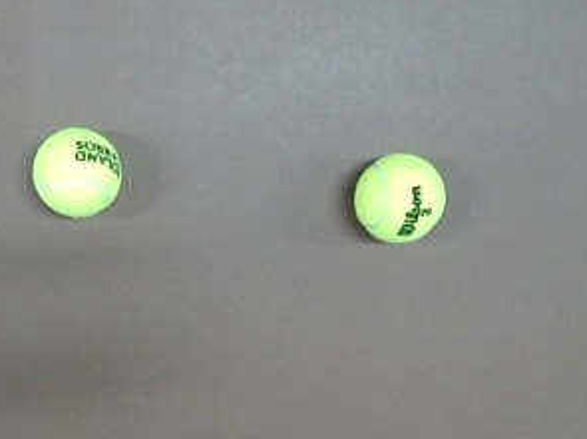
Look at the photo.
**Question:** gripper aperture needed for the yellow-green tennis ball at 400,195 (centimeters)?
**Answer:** 6.8 centimeters.

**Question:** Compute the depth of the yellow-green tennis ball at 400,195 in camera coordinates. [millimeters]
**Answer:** 578 millimeters.

